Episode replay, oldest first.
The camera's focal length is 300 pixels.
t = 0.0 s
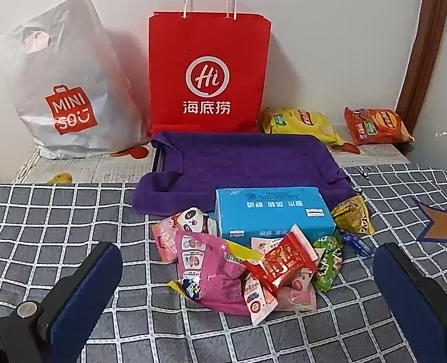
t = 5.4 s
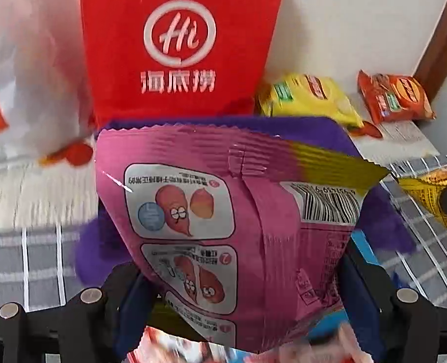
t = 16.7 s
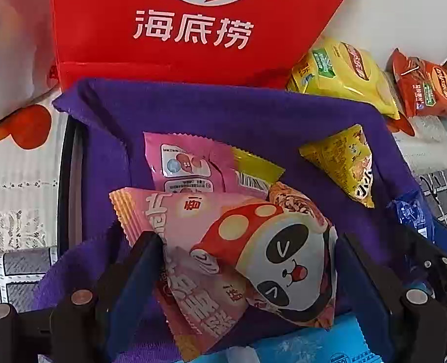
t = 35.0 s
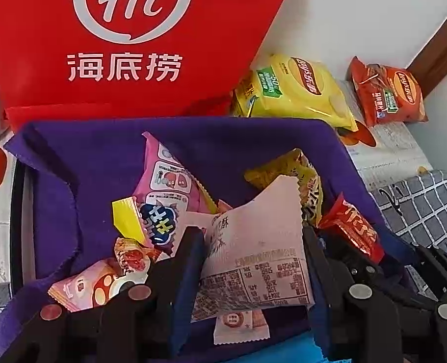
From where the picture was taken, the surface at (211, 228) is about 13 cm away.
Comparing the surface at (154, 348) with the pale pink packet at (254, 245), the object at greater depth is the pale pink packet at (254, 245).
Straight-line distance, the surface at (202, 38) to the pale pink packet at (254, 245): 18 cm.
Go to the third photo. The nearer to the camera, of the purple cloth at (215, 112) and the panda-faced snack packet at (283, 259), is the panda-faced snack packet.
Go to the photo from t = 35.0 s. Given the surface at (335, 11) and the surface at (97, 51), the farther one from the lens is the surface at (335, 11).
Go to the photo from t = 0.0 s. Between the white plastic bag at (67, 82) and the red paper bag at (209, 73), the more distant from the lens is the red paper bag.
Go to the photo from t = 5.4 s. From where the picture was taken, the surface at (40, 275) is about 26 cm away.
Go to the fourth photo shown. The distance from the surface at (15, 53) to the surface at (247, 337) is 26 cm.
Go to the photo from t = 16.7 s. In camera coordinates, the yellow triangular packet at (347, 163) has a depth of 26 cm.
